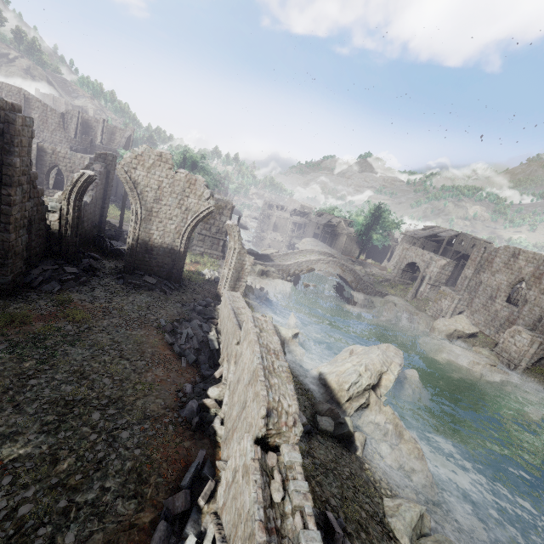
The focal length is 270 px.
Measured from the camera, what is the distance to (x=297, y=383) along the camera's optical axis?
13125 mm

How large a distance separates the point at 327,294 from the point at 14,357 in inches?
1262

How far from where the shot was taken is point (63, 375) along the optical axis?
8016 millimetres

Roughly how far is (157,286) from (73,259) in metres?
4.94

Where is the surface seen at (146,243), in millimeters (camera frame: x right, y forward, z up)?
(-7512, 16297, 1706)

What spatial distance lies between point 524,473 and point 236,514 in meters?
18.7

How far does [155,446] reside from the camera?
6.66 m

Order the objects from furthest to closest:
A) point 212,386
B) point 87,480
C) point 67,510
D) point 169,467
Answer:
point 212,386 > point 169,467 > point 87,480 > point 67,510

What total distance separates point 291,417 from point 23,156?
1319cm

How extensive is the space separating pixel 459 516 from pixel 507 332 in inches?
837

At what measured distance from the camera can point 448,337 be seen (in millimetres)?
28969

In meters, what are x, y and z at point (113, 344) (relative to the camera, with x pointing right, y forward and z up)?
(-5.82, 9.99, -2.67)

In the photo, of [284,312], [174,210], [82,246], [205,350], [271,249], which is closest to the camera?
[205,350]

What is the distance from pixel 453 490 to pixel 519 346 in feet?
61.9

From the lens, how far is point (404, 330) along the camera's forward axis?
29828mm

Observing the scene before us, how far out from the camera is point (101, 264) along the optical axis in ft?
58.0

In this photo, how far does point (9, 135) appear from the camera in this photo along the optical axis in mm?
9555

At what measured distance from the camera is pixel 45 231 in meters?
14.0

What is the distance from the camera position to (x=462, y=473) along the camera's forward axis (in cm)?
1316

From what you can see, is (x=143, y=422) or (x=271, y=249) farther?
(x=271, y=249)

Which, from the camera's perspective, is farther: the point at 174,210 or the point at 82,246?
the point at 82,246

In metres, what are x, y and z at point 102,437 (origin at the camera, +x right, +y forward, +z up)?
(-4.07, 6.53, -3.97)

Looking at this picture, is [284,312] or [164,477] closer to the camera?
[164,477]
